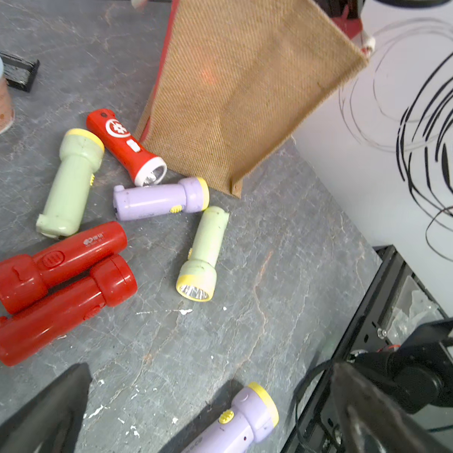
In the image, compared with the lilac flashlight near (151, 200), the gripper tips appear lower.
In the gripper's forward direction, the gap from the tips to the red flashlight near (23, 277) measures 115 mm.
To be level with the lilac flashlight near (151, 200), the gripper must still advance 232 mm.
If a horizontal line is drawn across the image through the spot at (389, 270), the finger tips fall below it.
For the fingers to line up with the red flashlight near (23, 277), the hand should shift 161 mm left.
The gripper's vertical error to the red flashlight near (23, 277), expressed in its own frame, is 45 mm down.
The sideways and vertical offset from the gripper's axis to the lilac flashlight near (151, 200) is 73 mm left and 24 mm down.
